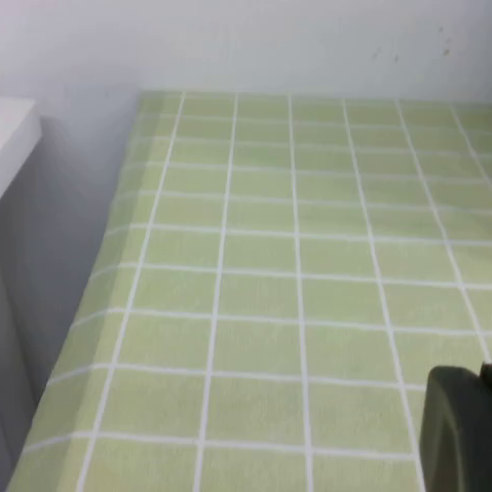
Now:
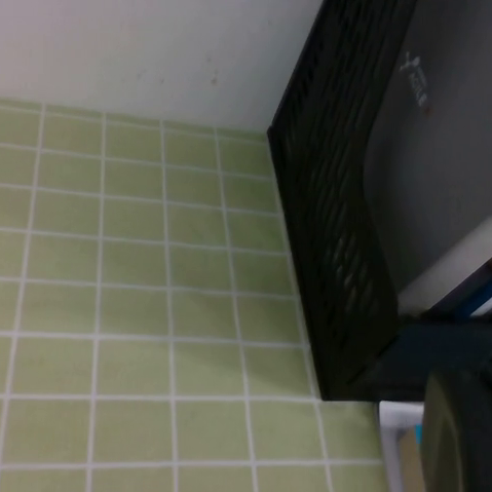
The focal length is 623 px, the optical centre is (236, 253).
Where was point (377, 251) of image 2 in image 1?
out of view
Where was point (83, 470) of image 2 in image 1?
[384, 331]
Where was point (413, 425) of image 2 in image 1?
out of view
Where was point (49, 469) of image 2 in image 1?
[350, 328]
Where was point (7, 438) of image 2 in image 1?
[306, 303]
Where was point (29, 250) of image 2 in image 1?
[296, 182]
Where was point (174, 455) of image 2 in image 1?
[476, 327]
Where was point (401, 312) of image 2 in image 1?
out of view
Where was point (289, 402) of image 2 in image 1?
out of view
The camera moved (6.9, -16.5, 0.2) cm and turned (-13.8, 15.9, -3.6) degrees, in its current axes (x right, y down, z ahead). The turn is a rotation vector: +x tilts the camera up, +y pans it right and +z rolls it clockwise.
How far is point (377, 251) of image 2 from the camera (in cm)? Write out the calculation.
Match in image 1: out of view, so can't triangulate
Depth ~ 38.6 cm
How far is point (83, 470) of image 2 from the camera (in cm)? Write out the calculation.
Match in image 1: (384, 331)
Lens distortion: small
Corrected for the turn = (384, 331) rotated by (13.8, -15.9, 3.6) degrees = (207, 183)
Shift in y = 183 - 470 = -287 px
Pixels from centre = 183 - 253 = -70 px
Depth = (focal length * move down - pixels from centre * move ahead) / shift = (623 * (-16.5) - (-70) * 0.2) / (-287) = (-10279.5 - (-14)) / (-287) = -10265.5 / (-287) = 35.8 cm
